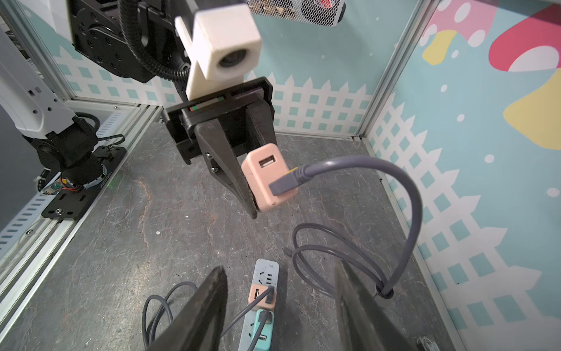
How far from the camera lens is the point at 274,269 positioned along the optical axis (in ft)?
1.17

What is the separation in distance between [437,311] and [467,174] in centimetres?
25.1

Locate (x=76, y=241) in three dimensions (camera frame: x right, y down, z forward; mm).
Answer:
(-384, 127, 376)

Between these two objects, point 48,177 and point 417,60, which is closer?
point 48,177

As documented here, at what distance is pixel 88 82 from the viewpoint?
2.047 ft

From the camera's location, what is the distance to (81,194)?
1.393ft

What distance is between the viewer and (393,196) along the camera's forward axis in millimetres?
559

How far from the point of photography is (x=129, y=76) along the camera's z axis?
21.1 cm

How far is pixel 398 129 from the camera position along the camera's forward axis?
571 millimetres

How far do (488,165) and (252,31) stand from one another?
17.96 inches

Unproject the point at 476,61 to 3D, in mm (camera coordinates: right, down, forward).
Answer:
(383, -193, 375)

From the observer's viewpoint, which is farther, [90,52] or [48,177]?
[48,177]

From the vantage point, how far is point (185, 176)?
0.50 m

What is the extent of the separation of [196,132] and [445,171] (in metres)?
0.50

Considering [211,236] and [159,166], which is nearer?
[211,236]

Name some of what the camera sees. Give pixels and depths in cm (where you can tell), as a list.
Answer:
- teal adapter [266, 331]: 26.6 cm
- pink adapter [262, 304]: 30.2 cm
- grey cable [416, 212]

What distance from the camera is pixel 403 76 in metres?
0.56

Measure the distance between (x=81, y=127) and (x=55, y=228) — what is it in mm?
193
